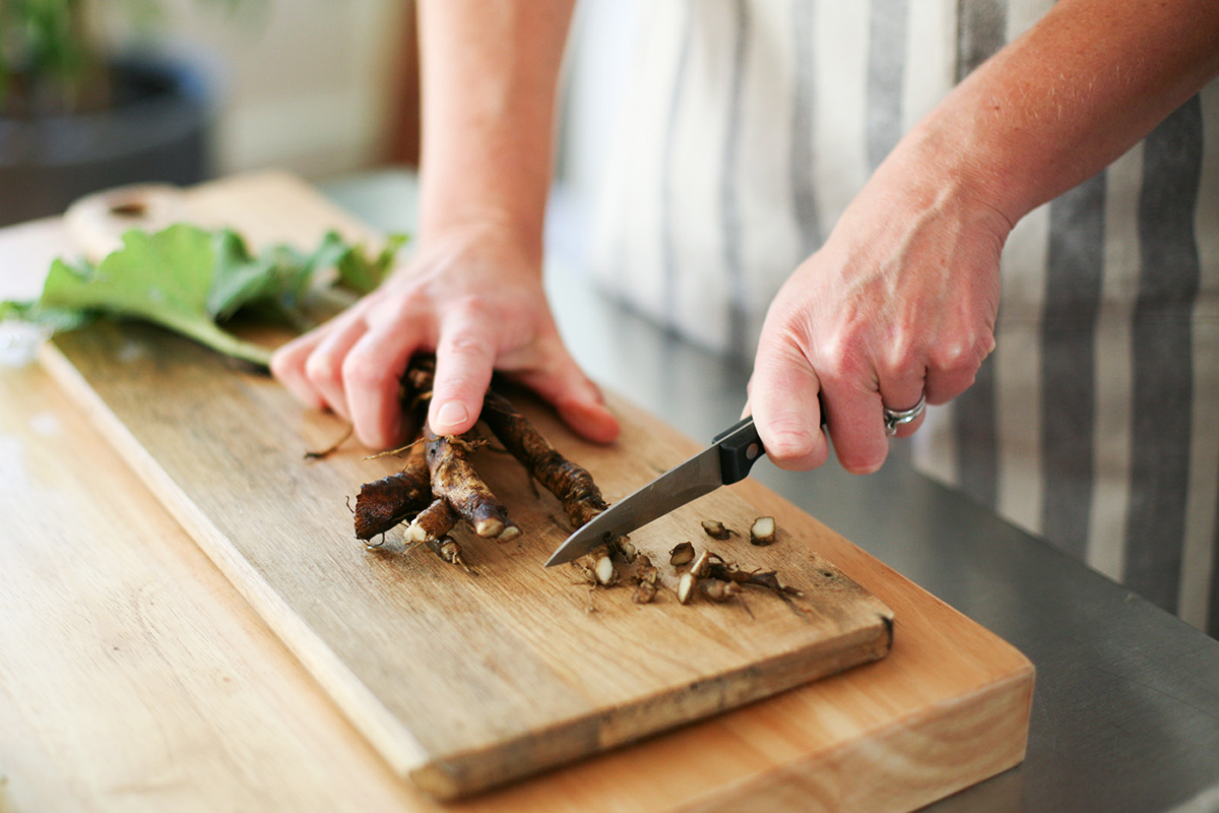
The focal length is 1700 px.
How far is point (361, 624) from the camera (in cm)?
60.2
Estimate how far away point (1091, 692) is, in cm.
64.0
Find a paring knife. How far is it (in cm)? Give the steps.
Pixel: (670, 489)
Opposite edges: (547, 564), (758, 438)
Apparent size = √((758 - 547)² + (564 - 438)²) = 246 px
True size ≈ 9.3 cm
Depth = focal length × true size / apparent size = 1700 × 9.3 / 246 = 64.3 cm
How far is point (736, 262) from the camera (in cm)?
91.0
